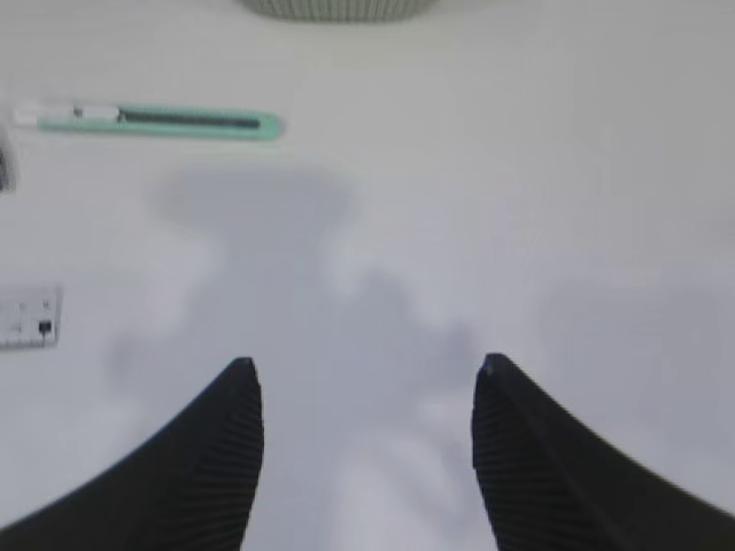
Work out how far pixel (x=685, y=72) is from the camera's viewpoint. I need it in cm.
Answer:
Maybe 31.5 cm.
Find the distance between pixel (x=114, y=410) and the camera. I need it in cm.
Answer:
Maybe 24.7 cm.
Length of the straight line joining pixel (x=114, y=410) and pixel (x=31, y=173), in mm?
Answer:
Approximately 126 mm.
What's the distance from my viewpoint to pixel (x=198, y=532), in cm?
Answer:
Estimated at 7.8 cm.
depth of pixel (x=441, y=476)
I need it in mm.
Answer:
Looks like 244 mm.
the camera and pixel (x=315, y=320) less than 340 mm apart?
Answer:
yes
